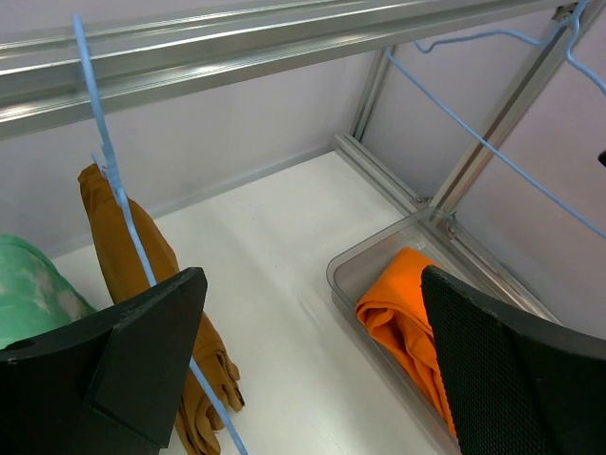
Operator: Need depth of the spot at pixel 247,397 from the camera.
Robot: It's about 21.9 inches away.
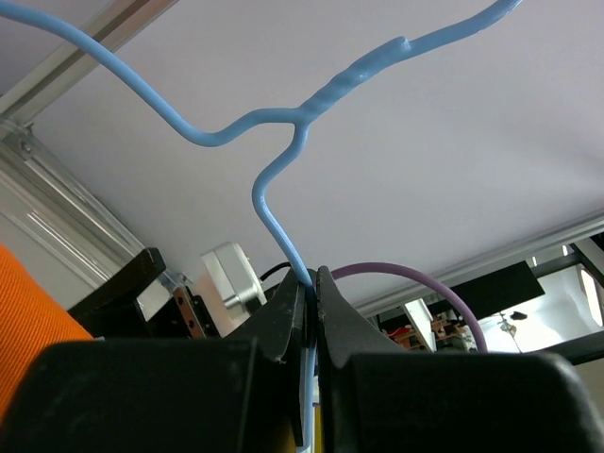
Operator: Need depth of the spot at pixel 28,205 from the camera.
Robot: It's about 22.7 inches away.
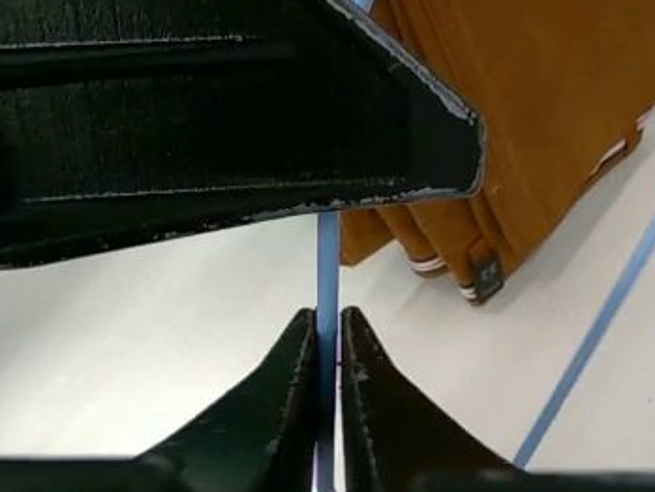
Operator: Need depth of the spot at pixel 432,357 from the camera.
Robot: It's about 18.7 inches away.
